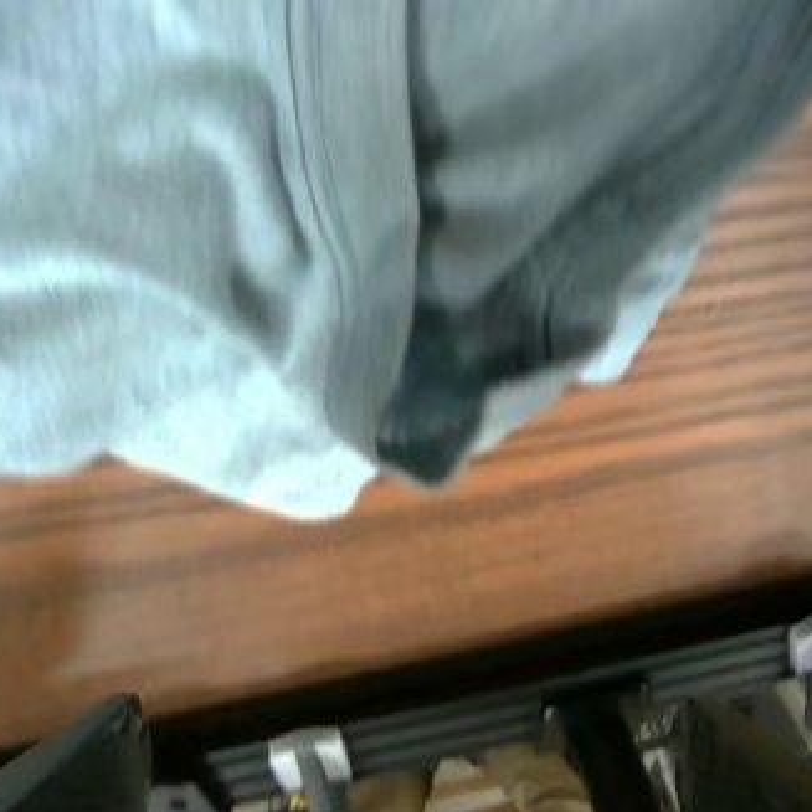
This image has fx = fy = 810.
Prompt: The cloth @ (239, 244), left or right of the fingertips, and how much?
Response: Left: 3.4 centimetres.

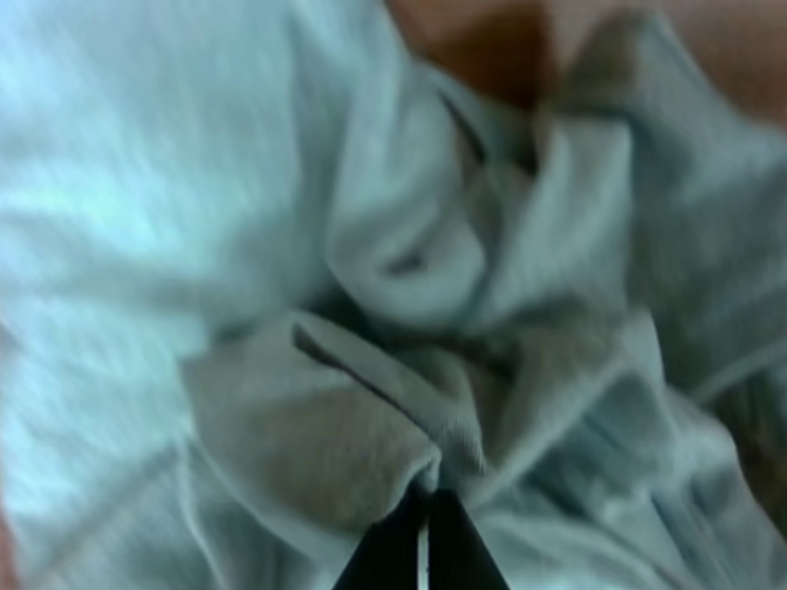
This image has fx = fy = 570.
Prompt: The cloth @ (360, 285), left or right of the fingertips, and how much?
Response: Left: 1.3 centimetres.

